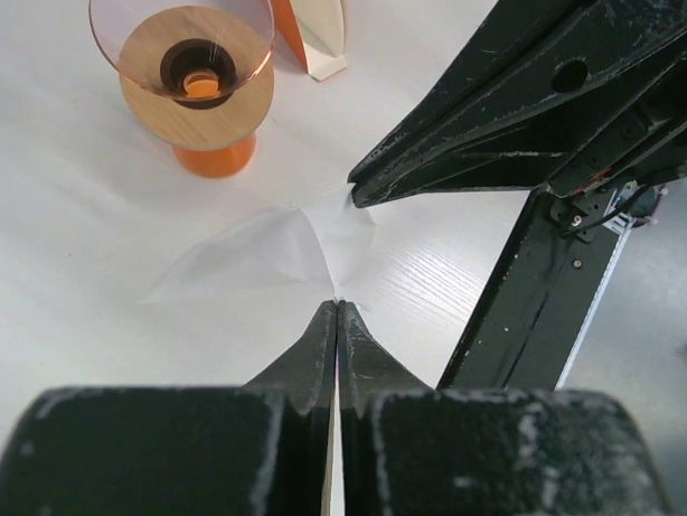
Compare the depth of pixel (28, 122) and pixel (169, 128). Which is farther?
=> pixel (28, 122)
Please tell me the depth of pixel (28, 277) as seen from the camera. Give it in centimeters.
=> 42.8 cm
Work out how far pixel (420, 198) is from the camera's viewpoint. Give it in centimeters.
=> 52.4 cm
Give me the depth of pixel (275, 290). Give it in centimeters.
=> 47.5 cm
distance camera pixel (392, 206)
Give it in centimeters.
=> 51.5 cm
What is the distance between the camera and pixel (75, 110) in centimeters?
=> 45.7 cm
